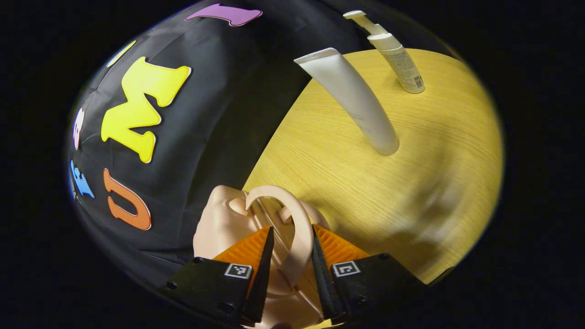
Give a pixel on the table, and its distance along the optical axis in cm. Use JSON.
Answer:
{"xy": [411, 192], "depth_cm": 11.8}

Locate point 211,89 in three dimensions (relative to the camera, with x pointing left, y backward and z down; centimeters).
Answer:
(19.8, -27.0, -21.5)

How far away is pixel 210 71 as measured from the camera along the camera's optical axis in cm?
24.4

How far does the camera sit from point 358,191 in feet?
0.56

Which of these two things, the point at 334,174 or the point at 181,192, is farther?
the point at 181,192

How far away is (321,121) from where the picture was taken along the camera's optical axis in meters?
0.28

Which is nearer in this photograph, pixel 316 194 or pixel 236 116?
pixel 316 194

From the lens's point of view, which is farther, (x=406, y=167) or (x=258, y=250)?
(x=406, y=167)

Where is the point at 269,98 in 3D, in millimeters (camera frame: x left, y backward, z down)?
(60, -344, -206)

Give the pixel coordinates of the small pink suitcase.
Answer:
(219, 224)

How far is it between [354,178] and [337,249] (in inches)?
4.76

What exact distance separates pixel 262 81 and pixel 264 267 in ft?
1.34

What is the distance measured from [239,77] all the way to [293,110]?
0.18m

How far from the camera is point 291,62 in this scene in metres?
0.31

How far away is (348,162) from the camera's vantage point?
0.638 ft

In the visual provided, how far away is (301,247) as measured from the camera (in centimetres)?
8.6

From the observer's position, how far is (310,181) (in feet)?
0.78

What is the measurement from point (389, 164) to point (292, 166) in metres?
0.18

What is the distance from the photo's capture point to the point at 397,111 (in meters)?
0.16
